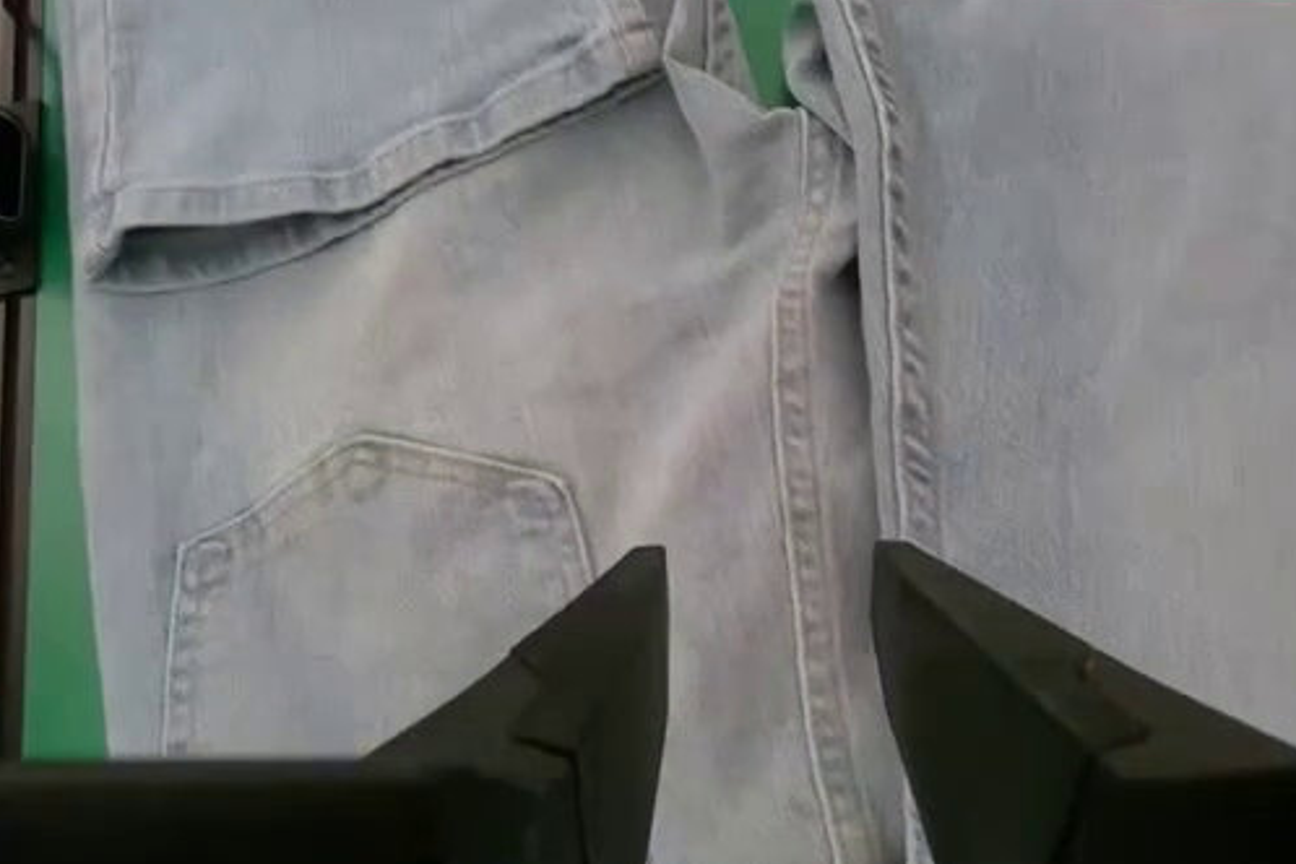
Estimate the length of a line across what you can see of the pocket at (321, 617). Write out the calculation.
Actual size ≈ 14.1 cm
Endpoints: (164, 721), (543, 473)
Size in pixels = √((543 - 164)² + (721 - 473)²) = 453 px
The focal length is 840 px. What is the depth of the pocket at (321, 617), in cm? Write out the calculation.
Depth = focal length × actual size / size in pixels = 840 × 14.1 / 453 = 26.1 cm
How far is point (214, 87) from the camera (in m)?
0.30
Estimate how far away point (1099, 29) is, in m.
0.28
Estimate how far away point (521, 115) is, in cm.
27.7
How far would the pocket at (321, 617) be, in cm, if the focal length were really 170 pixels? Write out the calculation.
Depth = focal length × actual size / size in pixels = 170 × 14.1 / 453 = 5.3 cm
